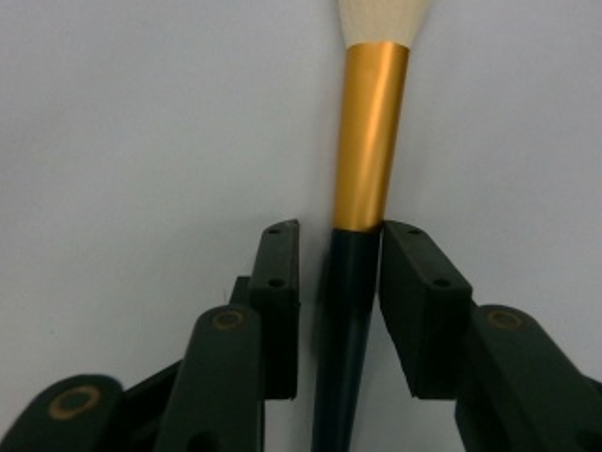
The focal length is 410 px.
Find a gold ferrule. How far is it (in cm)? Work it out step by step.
Position in the image: (377, 59)
Edge pixels: (351, 230), (379, 42)
Span in the image = sqrt((379 - 351)^2 + (230 - 42)^2) = 190 px
Real span: about 4.1 cm
Distance = focal length * real span / span in the image = 410 * 4.1 / 190 = 8.8 cm
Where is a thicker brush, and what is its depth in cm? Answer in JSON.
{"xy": [382, 23], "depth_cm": 8.8}
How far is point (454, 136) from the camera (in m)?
0.117
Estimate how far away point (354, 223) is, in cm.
9.2
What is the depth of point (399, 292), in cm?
8.3
